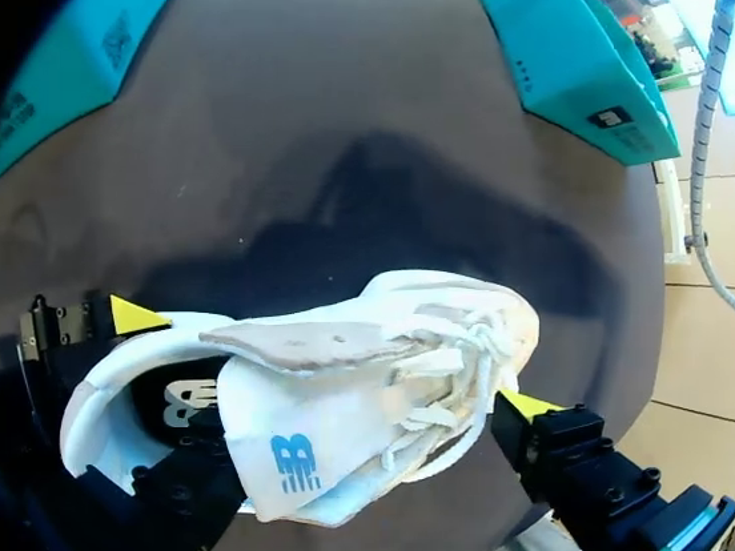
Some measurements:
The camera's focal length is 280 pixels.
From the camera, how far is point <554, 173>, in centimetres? 25.6 centimeters.
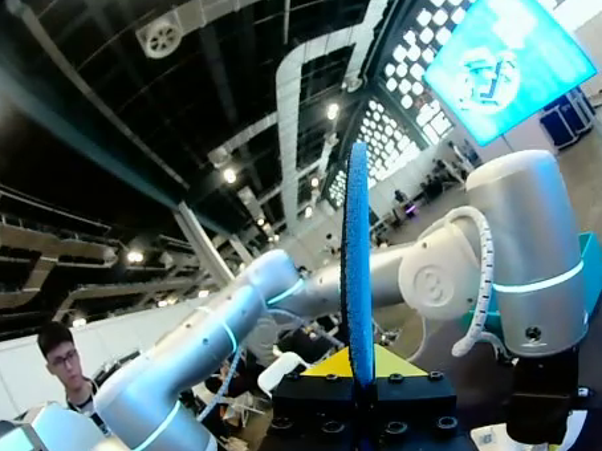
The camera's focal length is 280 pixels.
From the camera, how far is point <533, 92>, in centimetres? 90.3 centimeters.
